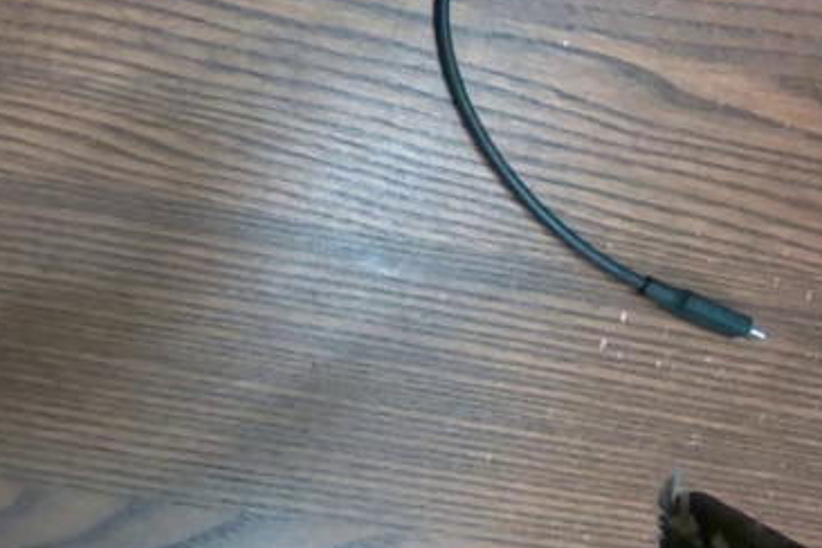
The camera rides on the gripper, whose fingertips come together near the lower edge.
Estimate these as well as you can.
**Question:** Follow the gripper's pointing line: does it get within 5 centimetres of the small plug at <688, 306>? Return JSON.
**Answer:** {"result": false}

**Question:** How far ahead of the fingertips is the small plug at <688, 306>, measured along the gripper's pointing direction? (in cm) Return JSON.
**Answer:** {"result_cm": 12.9}

